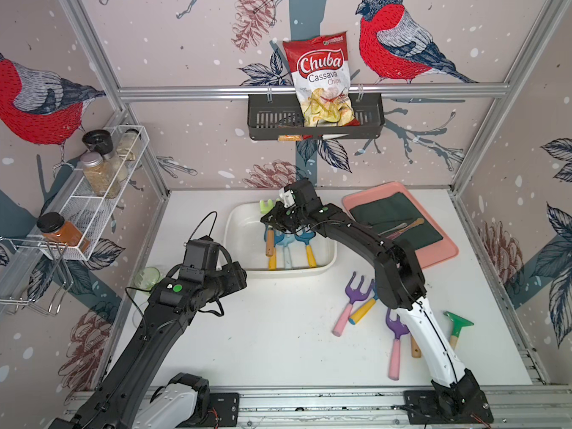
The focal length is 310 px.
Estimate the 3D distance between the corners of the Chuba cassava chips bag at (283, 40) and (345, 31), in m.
0.176
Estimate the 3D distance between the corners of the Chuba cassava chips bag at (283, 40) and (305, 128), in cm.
23.6
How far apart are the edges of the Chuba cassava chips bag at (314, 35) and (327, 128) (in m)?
0.249
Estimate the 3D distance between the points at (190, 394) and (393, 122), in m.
1.004
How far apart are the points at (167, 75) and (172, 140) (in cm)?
24.8
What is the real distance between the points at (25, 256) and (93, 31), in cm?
60.4
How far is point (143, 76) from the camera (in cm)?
92.0
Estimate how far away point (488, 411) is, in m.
0.741
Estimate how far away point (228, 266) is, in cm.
70.8
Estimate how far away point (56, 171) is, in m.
0.745
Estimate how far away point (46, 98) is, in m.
0.720
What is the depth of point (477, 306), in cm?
91.7
